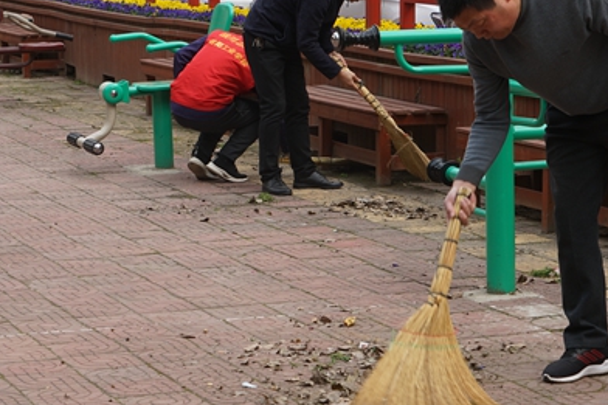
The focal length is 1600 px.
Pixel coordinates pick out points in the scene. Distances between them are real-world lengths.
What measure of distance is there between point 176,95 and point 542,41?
489 cm

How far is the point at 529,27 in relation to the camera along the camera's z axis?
5328 mm

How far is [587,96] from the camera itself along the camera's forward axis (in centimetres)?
549

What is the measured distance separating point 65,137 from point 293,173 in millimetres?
2699

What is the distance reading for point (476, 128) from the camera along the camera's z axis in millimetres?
5655

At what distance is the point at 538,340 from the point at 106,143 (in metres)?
6.01

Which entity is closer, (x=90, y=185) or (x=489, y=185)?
(x=489, y=185)

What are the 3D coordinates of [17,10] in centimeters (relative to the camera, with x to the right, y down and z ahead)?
(-330, -222, 1832)

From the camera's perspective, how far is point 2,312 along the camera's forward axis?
6699mm

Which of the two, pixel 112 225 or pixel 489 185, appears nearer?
pixel 489 185

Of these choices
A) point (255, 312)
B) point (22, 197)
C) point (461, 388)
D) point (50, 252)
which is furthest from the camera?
point (22, 197)

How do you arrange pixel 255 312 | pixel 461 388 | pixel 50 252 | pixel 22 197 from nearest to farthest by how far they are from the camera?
pixel 461 388 → pixel 255 312 → pixel 50 252 → pixel 22 197

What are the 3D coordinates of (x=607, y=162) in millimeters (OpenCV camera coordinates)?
(1078, -144, 5751)

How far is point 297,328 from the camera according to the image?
6.40m

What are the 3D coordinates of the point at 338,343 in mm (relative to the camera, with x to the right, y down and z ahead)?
(133, 538, 6157)

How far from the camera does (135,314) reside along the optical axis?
667cm

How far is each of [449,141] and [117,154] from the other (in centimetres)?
258

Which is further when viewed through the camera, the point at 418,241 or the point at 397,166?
the point at 397,166

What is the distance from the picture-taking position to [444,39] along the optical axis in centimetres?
739

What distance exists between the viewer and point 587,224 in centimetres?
570

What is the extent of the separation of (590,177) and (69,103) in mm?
9168

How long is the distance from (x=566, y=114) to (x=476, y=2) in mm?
722

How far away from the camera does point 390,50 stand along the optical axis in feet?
34.4
